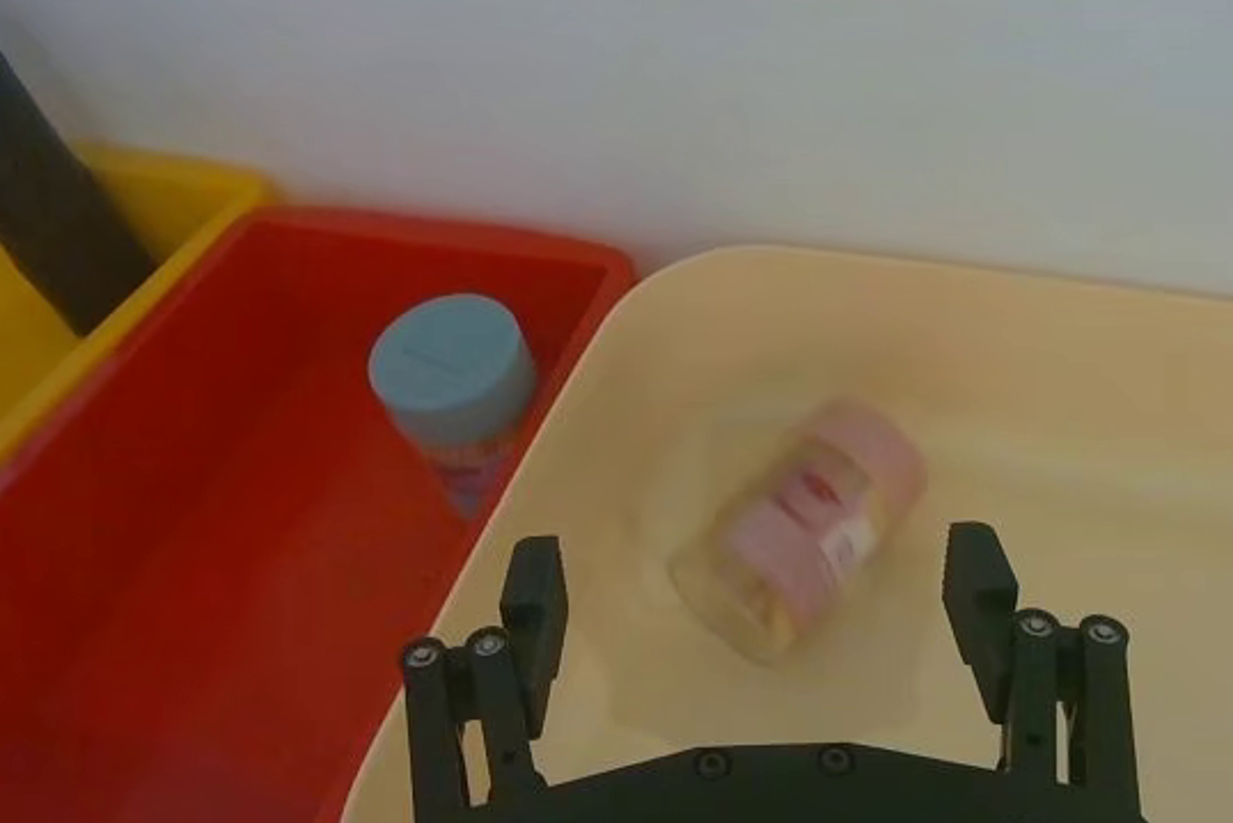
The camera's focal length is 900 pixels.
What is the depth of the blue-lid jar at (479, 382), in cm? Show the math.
True size ≈ 4.7 cm
Opposite edges: (407, 437), (526, 347)
Size in pixels = √((526 − 407)² + (437 − 347)²) = 149 px
Depth = focal length × true size ÷ size in pixels = 900 × 4.7 ÷ 149 = 28.4 cm
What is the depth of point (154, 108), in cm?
38.8
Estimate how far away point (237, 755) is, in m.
0.292
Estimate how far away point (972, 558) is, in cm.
16.5
